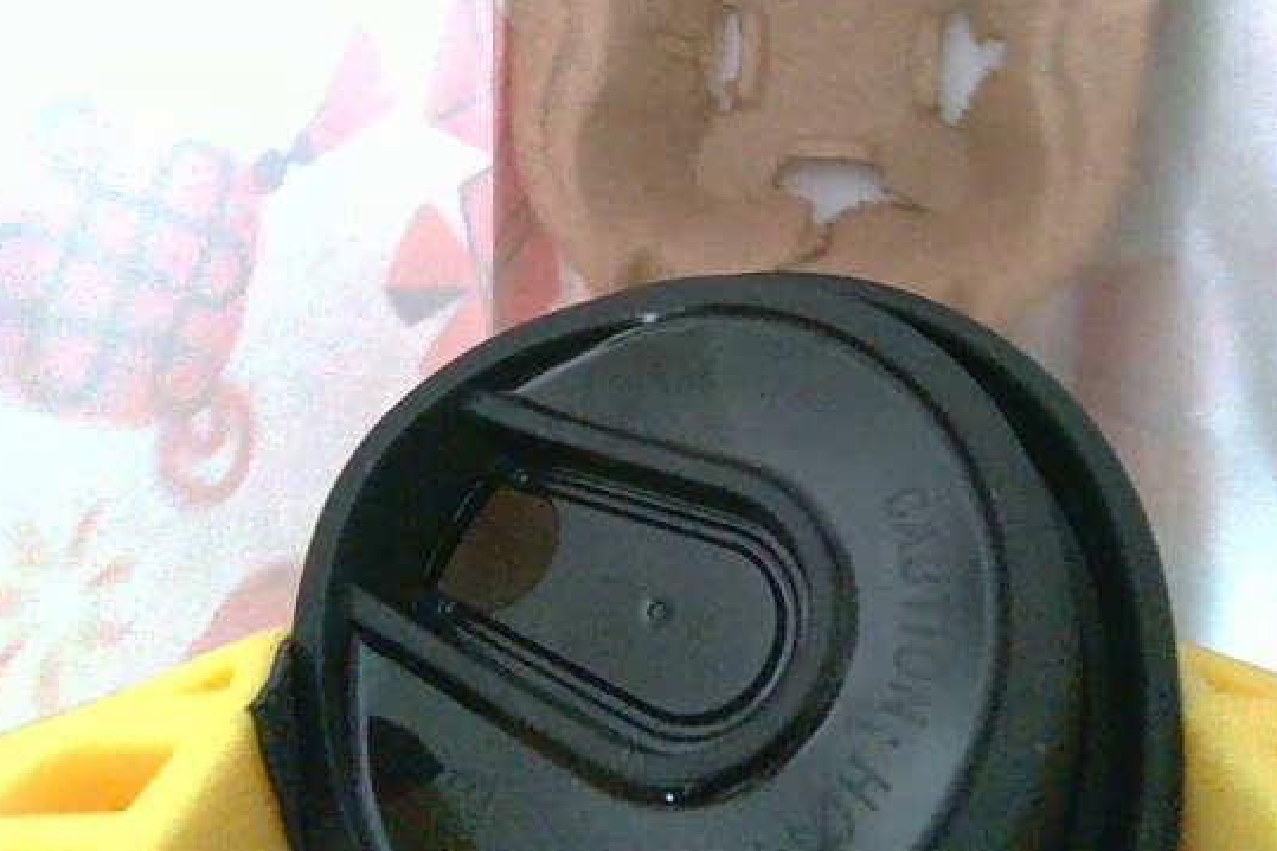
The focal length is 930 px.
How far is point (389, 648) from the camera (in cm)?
8.7
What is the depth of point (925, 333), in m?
0.10
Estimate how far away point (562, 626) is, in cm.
9.0
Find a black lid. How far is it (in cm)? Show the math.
Pixel: (733, 586)
Edges: (302, 590), (1164, 590)
Apparent size = 1164 - 302 = 862 px
Actual size ≈ 8.0 cm
Depth = focal length × actual size / apparent size = 930 × 8.0 / 862 = 8.6 cm
